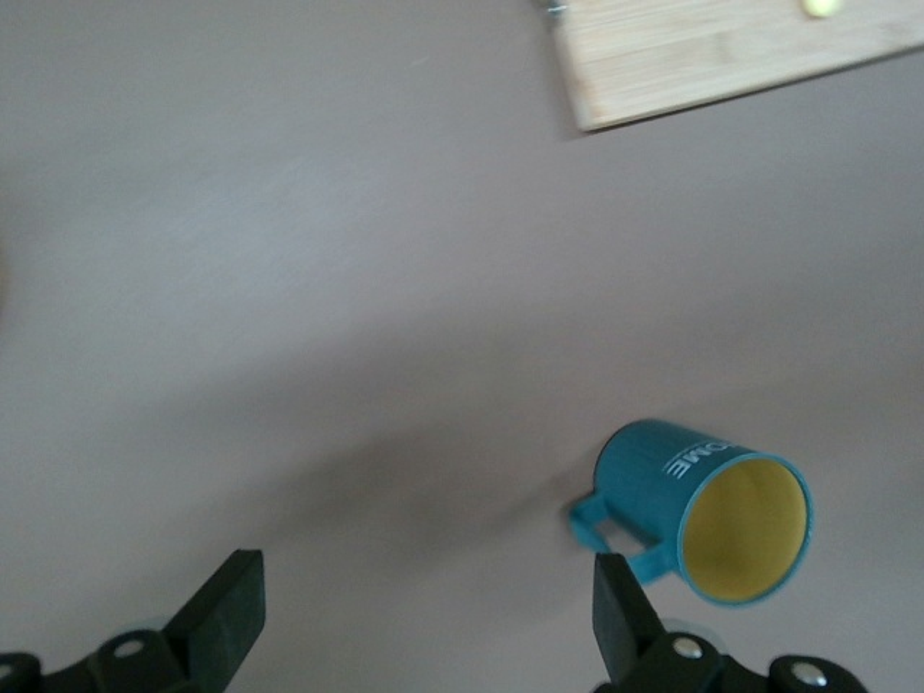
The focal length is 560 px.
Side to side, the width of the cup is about 7.4 centimetres.
